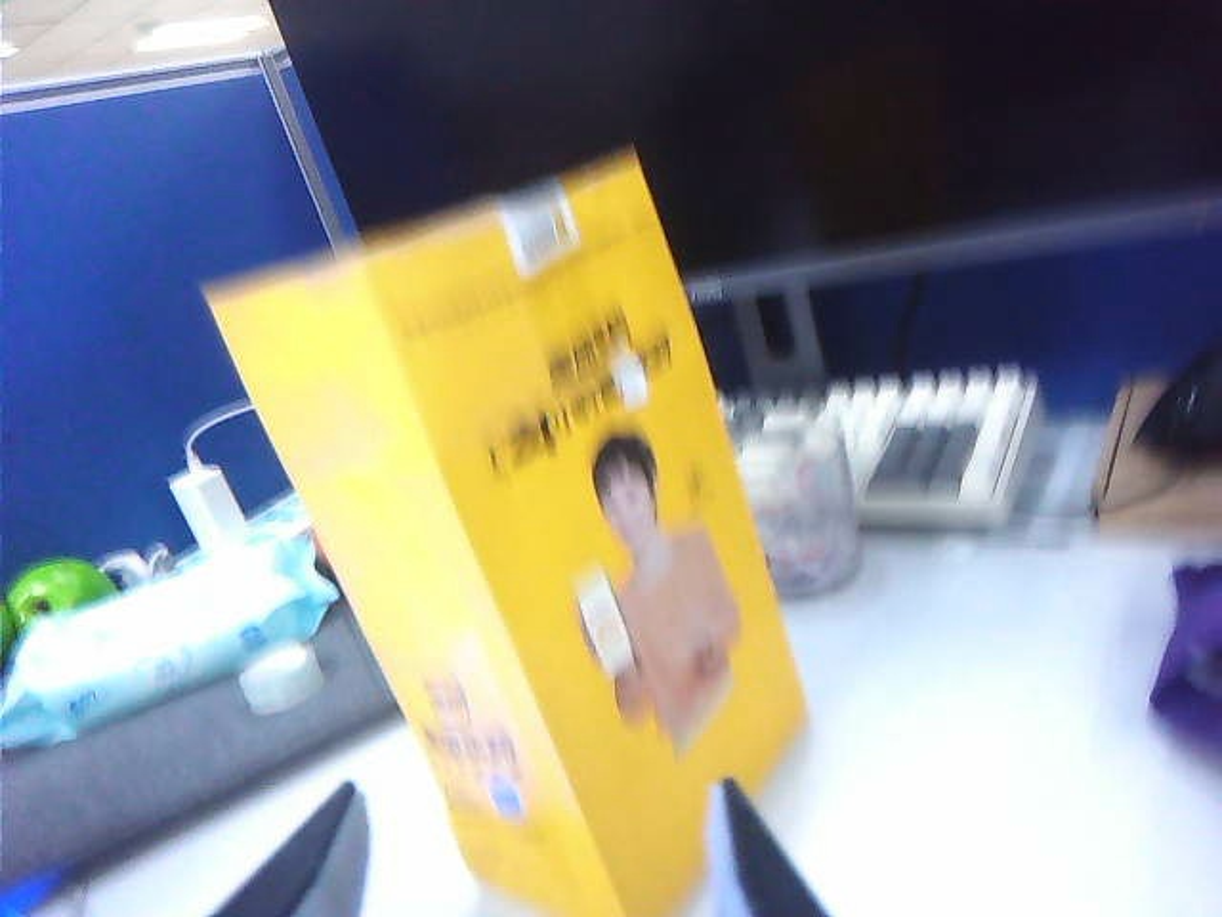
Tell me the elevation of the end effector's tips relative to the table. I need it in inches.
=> The tips are 8.9 inches up.
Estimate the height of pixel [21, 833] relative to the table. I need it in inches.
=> Its height is 0.0 inches.
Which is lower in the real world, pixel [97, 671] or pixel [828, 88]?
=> It's pixel [97, 671].
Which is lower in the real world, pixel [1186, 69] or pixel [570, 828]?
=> Pixel [570, 828] is lower.
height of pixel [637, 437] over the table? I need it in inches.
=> It's 7.0 inches up.
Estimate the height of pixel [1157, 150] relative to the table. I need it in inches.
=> Its height is 8.3 inches.
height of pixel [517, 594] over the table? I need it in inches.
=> It's 6.1 inches up.
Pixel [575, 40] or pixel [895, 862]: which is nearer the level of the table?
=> Pixel [895, 862] is lower.
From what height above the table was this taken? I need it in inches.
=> The camera is at 11.6 inches.
